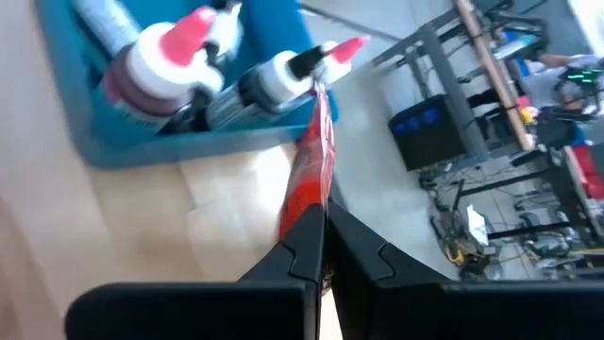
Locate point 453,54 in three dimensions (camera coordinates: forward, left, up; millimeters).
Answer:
(2286, -1151, 862)

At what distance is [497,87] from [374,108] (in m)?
0.851

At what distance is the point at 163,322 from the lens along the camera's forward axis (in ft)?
0.113

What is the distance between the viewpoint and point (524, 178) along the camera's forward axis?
8.304ft

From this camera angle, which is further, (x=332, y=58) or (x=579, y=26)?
(x=579, y=26)

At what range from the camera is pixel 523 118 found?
204.5cm

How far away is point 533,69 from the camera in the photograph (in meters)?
2.488

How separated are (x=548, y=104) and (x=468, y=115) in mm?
817

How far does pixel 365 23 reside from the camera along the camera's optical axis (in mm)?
2729

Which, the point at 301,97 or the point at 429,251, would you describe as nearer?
the point at 301,97

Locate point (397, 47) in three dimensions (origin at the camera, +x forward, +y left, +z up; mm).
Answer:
(2576, -824, 1024)

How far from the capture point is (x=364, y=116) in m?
2.301

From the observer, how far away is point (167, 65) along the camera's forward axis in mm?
126

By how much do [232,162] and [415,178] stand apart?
2539 mm

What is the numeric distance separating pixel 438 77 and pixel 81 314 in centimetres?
254.9

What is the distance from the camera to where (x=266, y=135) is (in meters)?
0.223

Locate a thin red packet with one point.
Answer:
(309, 175)

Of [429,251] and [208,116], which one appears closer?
[208,116]
